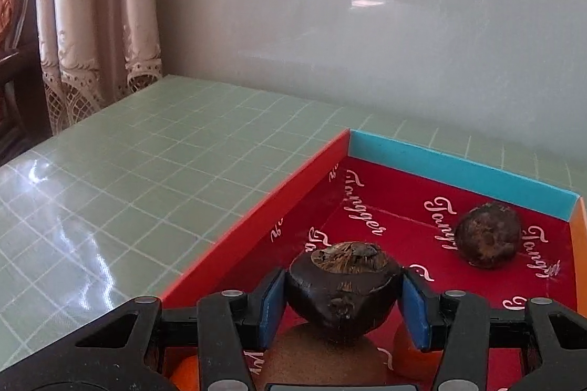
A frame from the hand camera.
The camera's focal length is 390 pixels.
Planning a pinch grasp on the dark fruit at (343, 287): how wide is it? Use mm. 37 mm
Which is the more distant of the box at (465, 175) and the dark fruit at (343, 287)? the box
